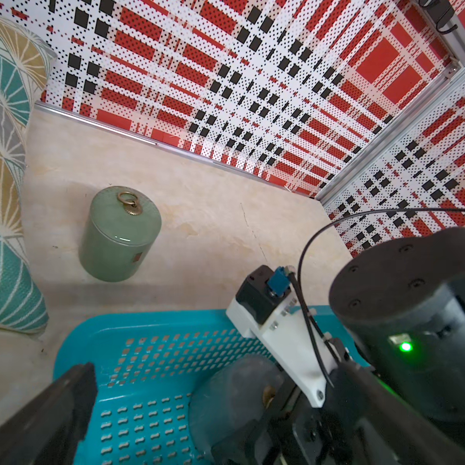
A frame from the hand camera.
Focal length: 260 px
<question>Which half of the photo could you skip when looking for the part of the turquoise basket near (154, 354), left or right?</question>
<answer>right</answer>
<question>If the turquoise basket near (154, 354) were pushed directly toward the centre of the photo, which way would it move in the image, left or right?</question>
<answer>right</answer>
